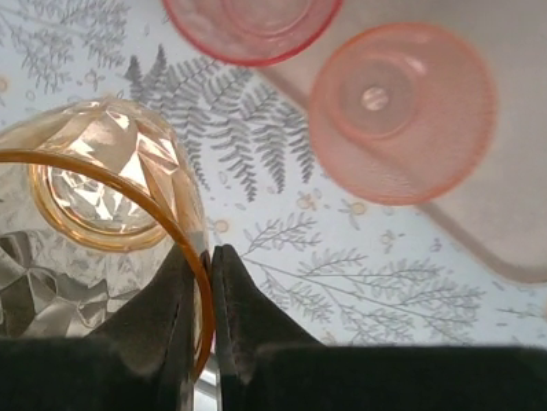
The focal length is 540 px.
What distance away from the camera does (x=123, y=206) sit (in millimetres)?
191

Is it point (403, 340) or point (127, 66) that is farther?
point (403, 340)

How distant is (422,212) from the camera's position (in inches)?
13.61

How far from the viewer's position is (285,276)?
36.6cm

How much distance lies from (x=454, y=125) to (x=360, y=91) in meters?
0.058

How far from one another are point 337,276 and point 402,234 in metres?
0.050

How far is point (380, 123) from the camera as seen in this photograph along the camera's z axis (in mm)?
330

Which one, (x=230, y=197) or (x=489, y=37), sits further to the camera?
(x=230, y=197)

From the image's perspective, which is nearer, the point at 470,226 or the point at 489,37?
the point at 489,37

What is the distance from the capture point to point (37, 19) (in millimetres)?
331

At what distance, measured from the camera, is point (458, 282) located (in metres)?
0.357

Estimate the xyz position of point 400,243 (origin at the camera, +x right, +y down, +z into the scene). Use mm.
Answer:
(79, 24, 353)

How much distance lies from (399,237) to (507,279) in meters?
0.069

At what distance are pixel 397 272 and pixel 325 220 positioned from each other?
57 mm

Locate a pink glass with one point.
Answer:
[403, 112]

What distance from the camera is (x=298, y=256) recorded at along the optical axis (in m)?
0.361

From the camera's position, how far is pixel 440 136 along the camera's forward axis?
12.97 inches

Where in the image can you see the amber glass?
(46, 256)

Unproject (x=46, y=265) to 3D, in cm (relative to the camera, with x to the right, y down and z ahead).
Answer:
(-7.4, 2.0, 17.0)
